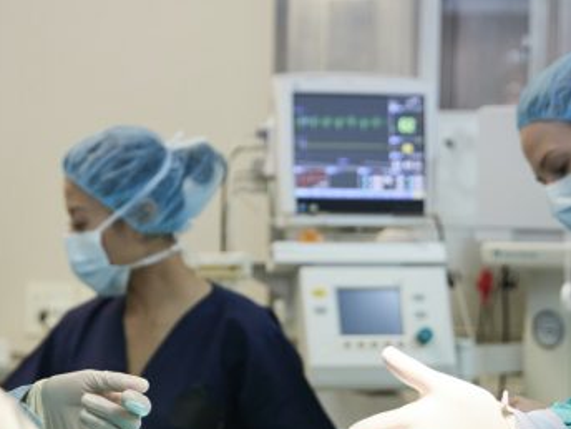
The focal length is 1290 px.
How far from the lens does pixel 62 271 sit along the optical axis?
4.72 meters

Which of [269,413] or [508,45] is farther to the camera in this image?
[508,45]

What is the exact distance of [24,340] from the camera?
4707 mm

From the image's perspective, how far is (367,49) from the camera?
4.62 meters

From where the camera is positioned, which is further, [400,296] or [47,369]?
[400,296]

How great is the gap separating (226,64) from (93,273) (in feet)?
5.97

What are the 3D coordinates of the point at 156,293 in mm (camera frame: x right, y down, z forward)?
(-296, 181, 2948)

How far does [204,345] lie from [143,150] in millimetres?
519

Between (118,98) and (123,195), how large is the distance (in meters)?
1.79

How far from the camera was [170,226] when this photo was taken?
3.05 meters

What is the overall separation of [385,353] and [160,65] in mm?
3353

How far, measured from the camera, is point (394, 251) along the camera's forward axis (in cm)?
360

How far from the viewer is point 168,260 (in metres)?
2.98

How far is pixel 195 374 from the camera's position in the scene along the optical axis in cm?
271

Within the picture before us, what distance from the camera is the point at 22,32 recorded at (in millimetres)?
4806

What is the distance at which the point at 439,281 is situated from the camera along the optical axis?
3572 millimetres

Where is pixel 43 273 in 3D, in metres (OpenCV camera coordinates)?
(-0.89, 0.22, 4.72)

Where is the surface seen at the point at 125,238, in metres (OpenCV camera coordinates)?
(-0.38, 0.06, 3.03)

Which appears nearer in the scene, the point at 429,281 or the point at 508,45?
the point at 429,281

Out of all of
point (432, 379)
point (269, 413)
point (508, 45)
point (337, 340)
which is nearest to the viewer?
point (432, 379)

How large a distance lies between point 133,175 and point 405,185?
1.08m

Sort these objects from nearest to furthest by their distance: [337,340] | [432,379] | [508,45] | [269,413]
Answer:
[432,379], [269,413], [337,340], [508,45]

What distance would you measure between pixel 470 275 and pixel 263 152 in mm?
848
